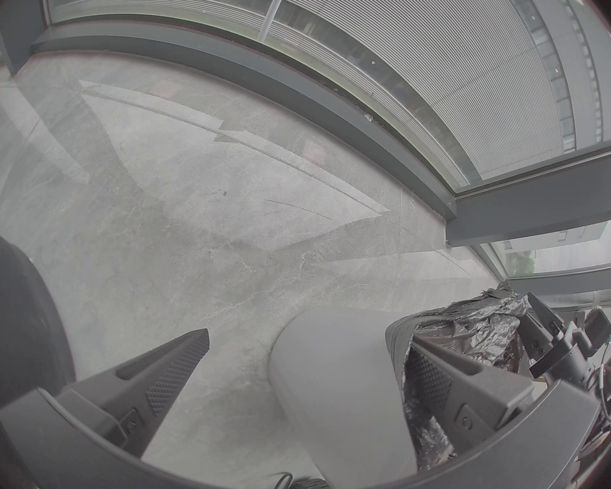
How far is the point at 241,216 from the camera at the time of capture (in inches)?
9.92

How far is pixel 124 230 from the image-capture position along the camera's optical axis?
0.177 metres

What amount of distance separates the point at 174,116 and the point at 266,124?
150 mm

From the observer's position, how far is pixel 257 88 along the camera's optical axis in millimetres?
263

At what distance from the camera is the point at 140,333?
17.5 centimetres

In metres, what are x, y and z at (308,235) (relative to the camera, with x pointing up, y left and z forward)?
(0.014, -0.005, 0.298)

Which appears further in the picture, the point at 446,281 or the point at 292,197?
the point at 446,281

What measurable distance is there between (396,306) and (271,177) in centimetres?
36.0

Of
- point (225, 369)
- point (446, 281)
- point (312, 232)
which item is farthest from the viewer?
point (446, 281)

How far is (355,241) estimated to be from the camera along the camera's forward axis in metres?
0.342

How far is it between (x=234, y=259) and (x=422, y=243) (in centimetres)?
45.2

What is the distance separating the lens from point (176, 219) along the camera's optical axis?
211mm

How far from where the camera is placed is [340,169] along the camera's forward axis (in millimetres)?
344

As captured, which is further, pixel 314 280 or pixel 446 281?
pixel 446 281

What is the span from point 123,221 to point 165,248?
69mm

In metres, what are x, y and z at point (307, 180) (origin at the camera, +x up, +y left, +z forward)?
(0.108, -0.004, 0.307)

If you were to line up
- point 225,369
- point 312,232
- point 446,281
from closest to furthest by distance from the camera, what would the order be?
1. point 225,369
2. point 312,232
3. point 446,281

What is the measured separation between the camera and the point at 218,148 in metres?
0.242

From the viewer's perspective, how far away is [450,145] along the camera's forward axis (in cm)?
38.3

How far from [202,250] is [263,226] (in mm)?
90

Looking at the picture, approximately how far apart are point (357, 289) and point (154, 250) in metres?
0.325

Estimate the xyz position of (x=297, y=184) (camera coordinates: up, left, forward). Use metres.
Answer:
(0.097, 0.013, 0.297)
